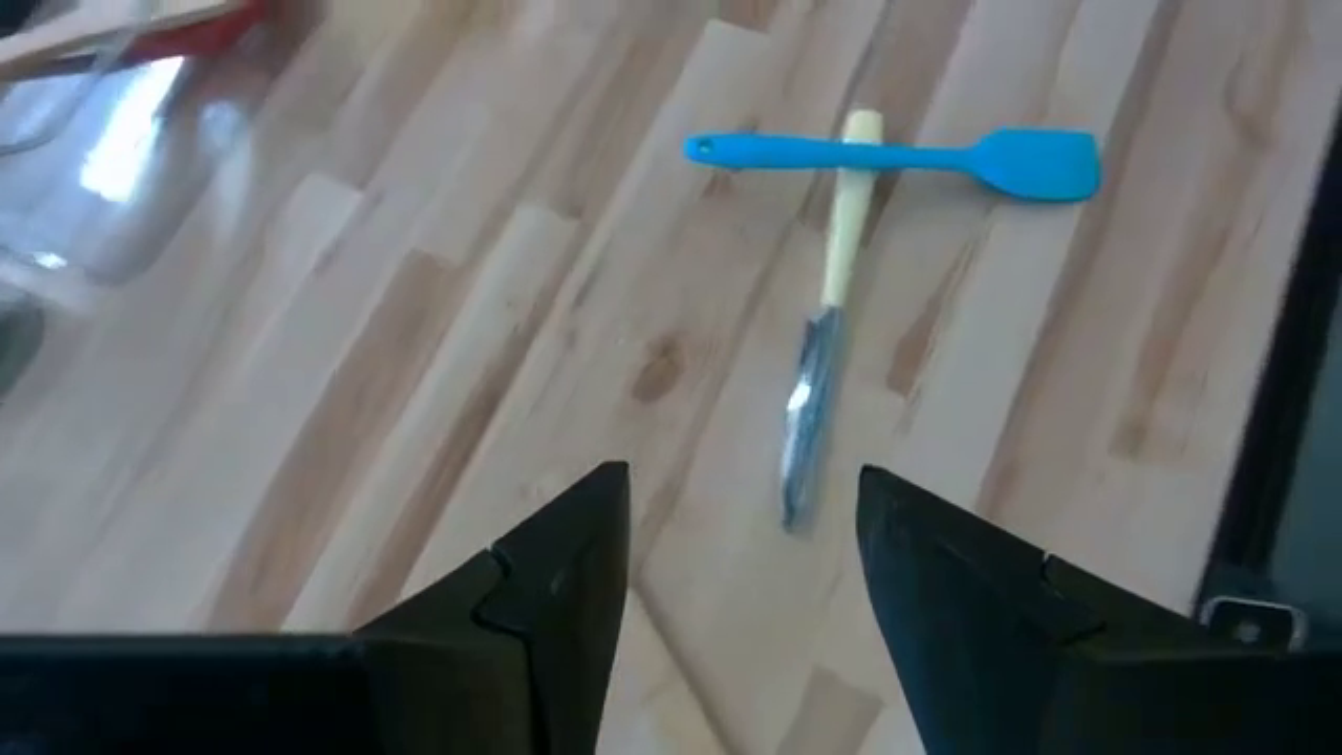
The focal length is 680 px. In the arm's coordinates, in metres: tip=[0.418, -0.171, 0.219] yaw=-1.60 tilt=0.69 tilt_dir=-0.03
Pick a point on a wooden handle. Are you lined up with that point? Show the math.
Wooden handle: at (864, 124)
Going straight down, the gripper lands at: (703, 582)
Gap right in the picture ≈ 0.087 m
Gap up in the picture ≈ 0.224 m
Picture right, in the arm's axes = (cos(yaw), sin(yaw)) = (cos(-1.60), sin(-1.60)) = (-0.029, -1.000)
Picture up, in the arm's axes = (-sin(yaw), cos(yaw)) = (1.000, -0.029)
Move = gap right · picture right + gap up · picture up = 0.087 · (-0.029, -1.000) + 0.224 · (1.000, -0.029) = (0.221, -0.093) m
Target = tip + move = (0.418, -0.171) + (0.221, -0.093) = (0.639, -0.264) m
Length of the move = √(0.221² + (-0.093)²) = 0.240 m
Lined up (within 0.02 m)? 0.240 ≥ 0.02, so no
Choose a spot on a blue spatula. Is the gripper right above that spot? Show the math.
Blue spatula: at (1036, 164)
Going straight down, the gripper lands at: (703, 582)
Gap right in the picture ≈ 0.170 m
Gap up in the picture ≈ 0.197 m
Picture right, in the arm's axes = (cos(yaw), sin(yaw)) = (cos(-1.60), sin(-1.60)) = (-0.029, -1.000)
Picture up, in the arm's axes = (-sin(yaw), cos(yaw)) = (1.000, -0.029)
Move = gap right · picture right + gap up · picture up = 0.170 · (-0.029, -1.000) + 0.197 · (1.000, -0.029) = (0.192, -0.176) m
Target = tip + move = (0.418, -0.171) + (0.192, -0.176) = (0.610, -0.347) m
Length of the move = √(0.192² + (-0.176)²) = 0.260 m
Lined up (within 0.02 m)? 0.260 ≥ 0.02, so no
